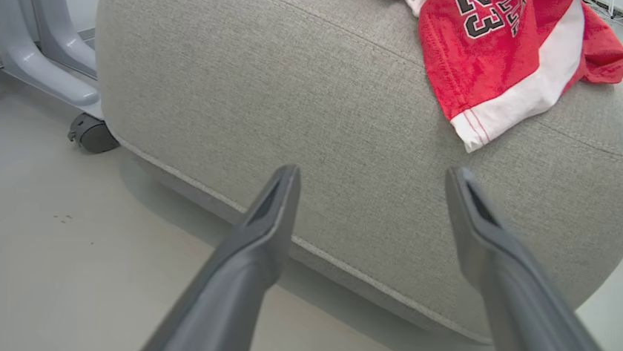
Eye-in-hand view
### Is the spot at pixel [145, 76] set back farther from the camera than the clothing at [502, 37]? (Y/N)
Y

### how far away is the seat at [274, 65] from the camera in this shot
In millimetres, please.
290 mm

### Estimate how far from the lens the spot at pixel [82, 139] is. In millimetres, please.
539 mm

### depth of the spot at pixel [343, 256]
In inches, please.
14.2 in

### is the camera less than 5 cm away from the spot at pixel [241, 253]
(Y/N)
N

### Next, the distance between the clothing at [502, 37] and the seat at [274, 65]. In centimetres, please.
17.4 cm

